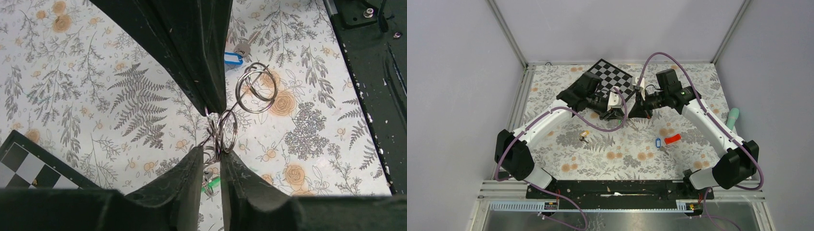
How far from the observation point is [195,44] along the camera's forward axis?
9.6cm

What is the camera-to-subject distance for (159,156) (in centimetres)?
37.4

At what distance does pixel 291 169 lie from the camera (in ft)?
1.103

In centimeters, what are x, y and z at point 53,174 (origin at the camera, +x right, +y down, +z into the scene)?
(-22.4, 8.9, 37.3)

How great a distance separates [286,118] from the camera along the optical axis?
358 millimetres

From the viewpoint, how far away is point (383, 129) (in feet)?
1.079

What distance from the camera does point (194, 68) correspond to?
4.17 inches

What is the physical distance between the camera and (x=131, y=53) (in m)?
0.435

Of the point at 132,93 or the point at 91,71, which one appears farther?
the point at 91,71

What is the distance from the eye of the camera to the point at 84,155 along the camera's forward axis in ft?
1.300

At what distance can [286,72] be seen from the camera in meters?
0.378

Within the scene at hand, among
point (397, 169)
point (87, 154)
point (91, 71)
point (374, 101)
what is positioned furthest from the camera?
point (91, 71)

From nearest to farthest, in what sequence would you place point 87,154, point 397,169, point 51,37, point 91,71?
point 397,169 < point 87,154 < point 91,71 < point 51,37

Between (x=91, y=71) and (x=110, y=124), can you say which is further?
(x=91, y=71)

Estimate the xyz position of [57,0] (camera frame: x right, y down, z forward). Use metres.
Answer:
(-0.289, -0.228, 0.502)

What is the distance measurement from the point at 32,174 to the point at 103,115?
13.6 cm

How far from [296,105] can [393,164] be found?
14.8 cm

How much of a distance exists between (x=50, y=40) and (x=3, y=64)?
10.2 centimetres

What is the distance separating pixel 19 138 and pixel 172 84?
0.259m

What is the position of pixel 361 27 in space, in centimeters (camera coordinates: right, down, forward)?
(24.7, -13.7, 37.5)

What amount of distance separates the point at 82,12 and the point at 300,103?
1.419ft

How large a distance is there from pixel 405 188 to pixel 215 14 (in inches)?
13.62
